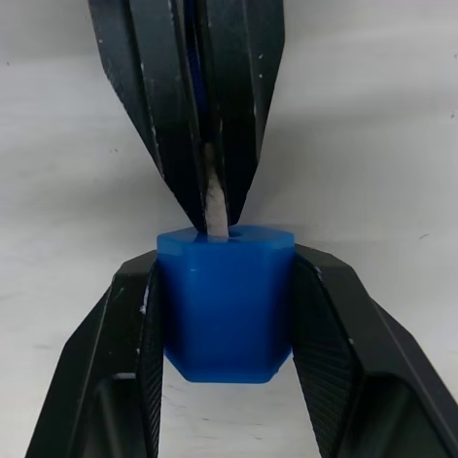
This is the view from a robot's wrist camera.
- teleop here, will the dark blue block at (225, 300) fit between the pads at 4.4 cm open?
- yes
